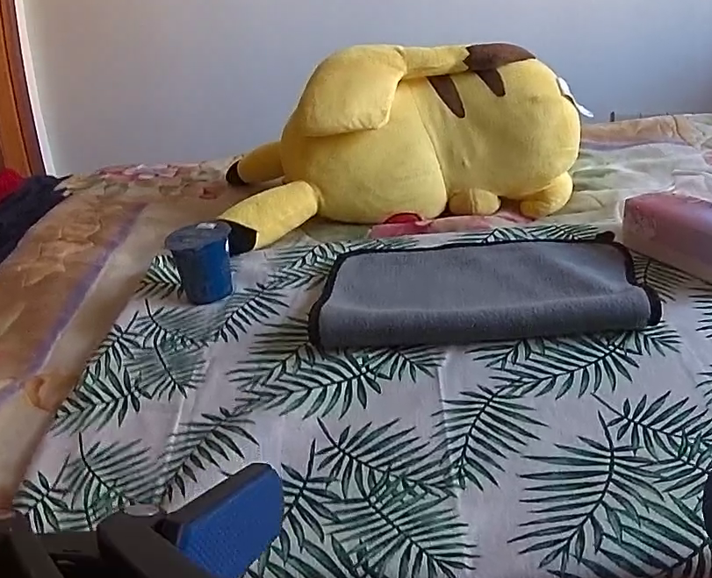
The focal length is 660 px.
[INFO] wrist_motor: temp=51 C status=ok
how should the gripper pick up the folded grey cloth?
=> Pinch it by one dark-trimmed edge and lift slowly so it doesn't unfold or drag on the cloth below.
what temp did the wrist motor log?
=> The wrist motor logged 51 C.
please estimate depth for the blue cup at (200, 264)
=> Approximately 24.9 in
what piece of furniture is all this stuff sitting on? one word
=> Bed
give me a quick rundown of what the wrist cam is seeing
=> A large yellow plush toy with brown stripes is lying at the back, in front of a plain pale wall. Nearer the camera, a white cloth with green palm leaves holds a blue cup on the left and a folded grey cloth with dark trim, with a pink package at the right edge. A blue-padded gripper finger shows at the bottom.
Pick the nearer of the grey towel at (484, 295) and the yellow plush toy at (431, 137).
=> The grey towel
Let me know the depth of the tissue pack at (703, 242).
=> Approximately 22.1 in
